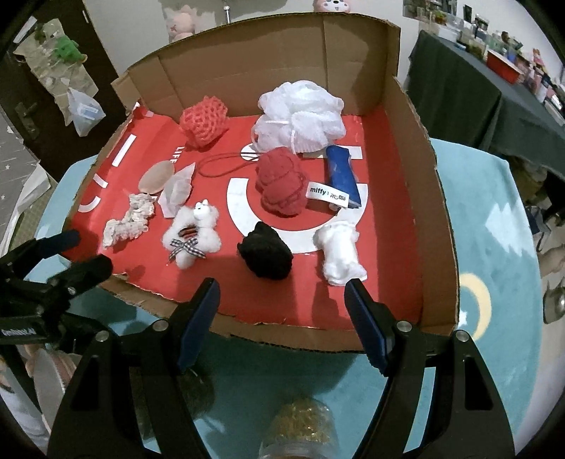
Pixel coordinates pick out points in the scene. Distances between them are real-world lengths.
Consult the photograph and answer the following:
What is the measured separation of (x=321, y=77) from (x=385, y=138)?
0.102 m

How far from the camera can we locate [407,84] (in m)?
0.826

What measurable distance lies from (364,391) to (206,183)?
0.777ft

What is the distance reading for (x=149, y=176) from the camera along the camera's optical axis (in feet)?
0.759

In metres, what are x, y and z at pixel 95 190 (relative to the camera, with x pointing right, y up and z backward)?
(-0.235, 0.044, -0.199)

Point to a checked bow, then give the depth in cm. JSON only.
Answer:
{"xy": [187, 248], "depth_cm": 16.8}

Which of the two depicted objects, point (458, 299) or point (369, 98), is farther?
point (369, 98)

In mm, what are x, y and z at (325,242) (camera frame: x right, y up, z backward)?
(32, -12, -153)

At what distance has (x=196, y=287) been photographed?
0.538 ft

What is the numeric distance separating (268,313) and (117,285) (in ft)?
0.446

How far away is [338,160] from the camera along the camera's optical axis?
0.188 metres

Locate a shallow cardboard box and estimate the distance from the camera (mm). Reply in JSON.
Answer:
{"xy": [438, 219], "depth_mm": 99}

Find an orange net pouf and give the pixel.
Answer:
(205, 122)

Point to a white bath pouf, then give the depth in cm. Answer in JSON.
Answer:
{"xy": [300, 115], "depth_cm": 17.9}

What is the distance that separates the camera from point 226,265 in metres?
0.171

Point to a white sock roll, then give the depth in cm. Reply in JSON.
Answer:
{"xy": [341, 252], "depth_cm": 14.2}

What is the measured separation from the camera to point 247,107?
10.13 inches

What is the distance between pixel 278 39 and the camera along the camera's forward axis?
0.168 metres

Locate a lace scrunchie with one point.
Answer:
(129, 221)

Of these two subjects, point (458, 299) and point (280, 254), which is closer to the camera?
point (458, 299)

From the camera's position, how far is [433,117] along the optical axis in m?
0.660

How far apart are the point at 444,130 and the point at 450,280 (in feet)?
2.753
